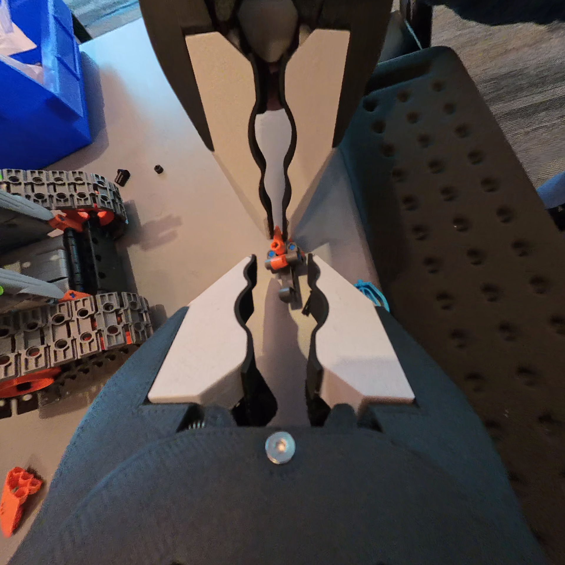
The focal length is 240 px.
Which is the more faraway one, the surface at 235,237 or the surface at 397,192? The surface at 235,237 sits farther back.
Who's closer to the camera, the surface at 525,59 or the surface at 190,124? The surface at 190,124 is closest.
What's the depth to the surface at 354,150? Around 175 millimeters.
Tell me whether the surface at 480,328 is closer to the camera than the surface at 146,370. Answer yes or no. No
